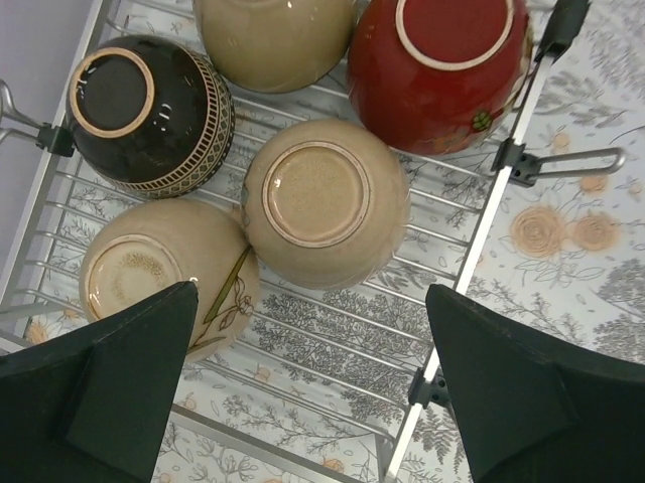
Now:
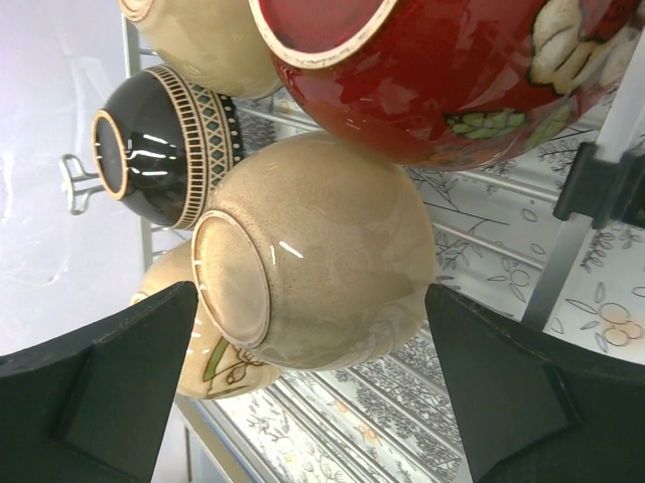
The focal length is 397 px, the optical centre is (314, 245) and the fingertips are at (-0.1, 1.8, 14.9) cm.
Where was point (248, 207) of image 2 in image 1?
[345, 143]
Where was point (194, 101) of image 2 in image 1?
[212, 76]
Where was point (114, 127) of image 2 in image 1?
[145, 70]
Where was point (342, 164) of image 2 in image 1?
[374, 138]
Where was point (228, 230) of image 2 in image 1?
[320, 158]
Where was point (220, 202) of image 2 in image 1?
[317, 138]
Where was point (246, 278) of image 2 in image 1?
[333, 193]
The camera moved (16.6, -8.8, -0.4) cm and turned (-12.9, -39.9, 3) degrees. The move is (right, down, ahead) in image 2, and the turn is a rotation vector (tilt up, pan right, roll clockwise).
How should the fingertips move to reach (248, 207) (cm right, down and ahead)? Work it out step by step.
Same point in image 1: (345, 143)
Lens distortion: small
Corrected for the turn = (345, 143) rotated by (12.9, 39.9, -3) degrees = (719, -45)
Disparity in x = 719 - 248 = 471 px
Pixels from centre = 719 - 314 = 405 px
Depth = (focal length * move right - pixels from centre * move ahead) / disparity = (397 * 16.6 - 405 * (-0.4)) / 471 = (6590.2 - (-162)) / 471 = 6752.2 / 471 = 14.3 cm
Right of the camera = (x - centre x) * depth / focal length = (248 - 314) * 14.3 / 397 = -2.4 cm
Down from the camera = (y - centre y) * depth / focal length = (207 - 245) * 14.3 / 397 = -1.4 cm
Offset = (right, down, depth) - fingertips = (-2.4, -1.4, 14.3) - (-0.1, 1.8, 14.9) = (-2.3, -3.2, -0.6) cm
Is that point where the fingertips would close? no
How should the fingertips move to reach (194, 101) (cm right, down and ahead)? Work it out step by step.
Same point in image 1: (212, 76)
Lens distortion: small
Corrected for the turn = (212, 76) rotated by (12.9, 39.9, -3) degrees = (496, -64)
Disparity in x = 496 - 194 = 302 px
Pixels from centre = 496 - 314 = 182 px
Depth = (focal length * move right - pixels from centre * move ahead) / disparity = (397 * 16.6 - 182 * (-0.4)) / 302 = (6590.2 - (-72.8)) / 302 = 6663 / 302 = 22.1 cm
Right of the camera = (x - centre x) * depth / focal length = (194 - 314) * 22.1 / 397 = -6.7 cm
Down from the camera = (y - centre y) * depth / focal length = (101 - 245) * 22.1 / 397 = -8.0 cm
Offset = (right, down, depth) - fingertips = (-6.7, -8.0, 22.1) - (-0.1, 1.8, 14.9) = (-6.6, -9.8, 7.2) cm
Is that point where the fingertips would close? no
